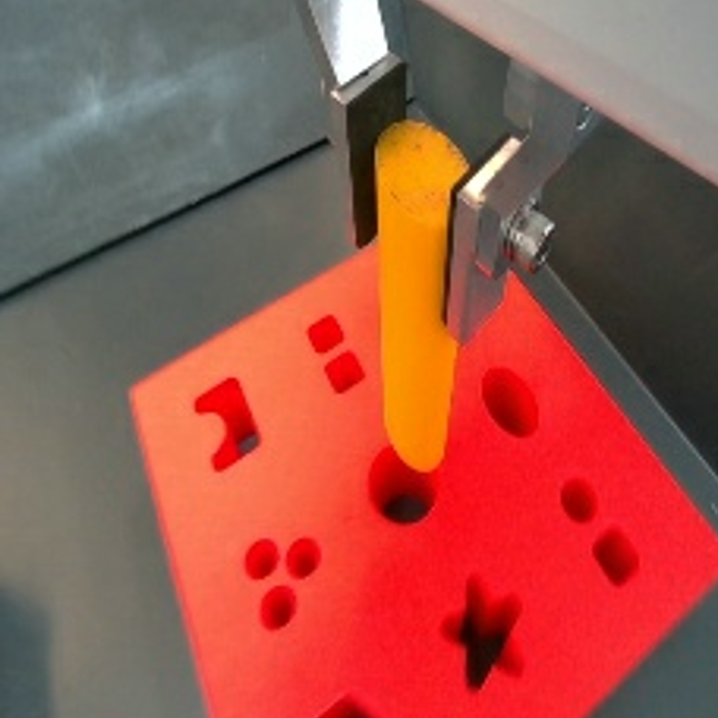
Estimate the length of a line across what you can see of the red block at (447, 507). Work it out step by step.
Real size ~ 22.7 cm
Edges: (197, 654), (616, 409)
Size in the image = sqrt((616 - 197)**2 + (654 - 409)**2) = 485 px
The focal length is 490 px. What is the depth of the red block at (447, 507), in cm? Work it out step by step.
Distance from the camera = focal length * real size / size in the image = 490 * 22.7 / 485 = 22.9 cm
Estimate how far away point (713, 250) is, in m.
0.28
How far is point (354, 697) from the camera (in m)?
0.21
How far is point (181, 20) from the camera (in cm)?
41.0
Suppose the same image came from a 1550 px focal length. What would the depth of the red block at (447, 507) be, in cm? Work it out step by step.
Distance from the camera = focal length * real size / size in the image = 1550 * 22.7 / 485 = 72.5 cm
